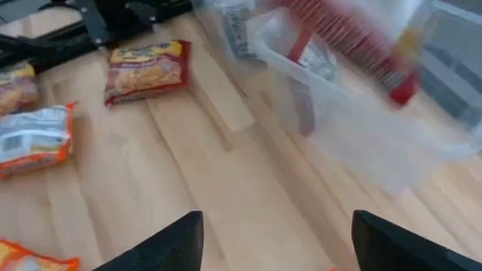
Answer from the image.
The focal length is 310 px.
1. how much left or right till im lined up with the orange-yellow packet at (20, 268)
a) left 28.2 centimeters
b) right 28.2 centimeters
a)
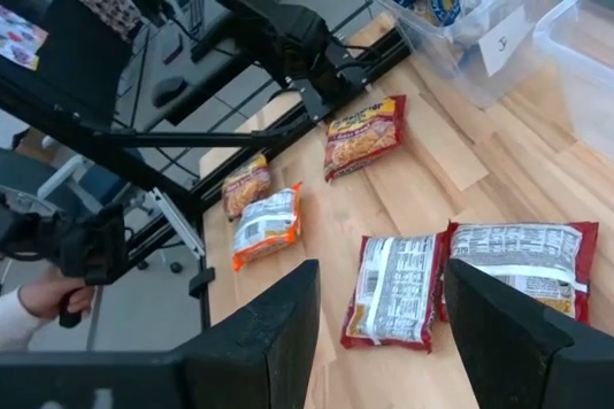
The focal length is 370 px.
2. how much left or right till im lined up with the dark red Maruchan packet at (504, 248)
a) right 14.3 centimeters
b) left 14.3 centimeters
a)
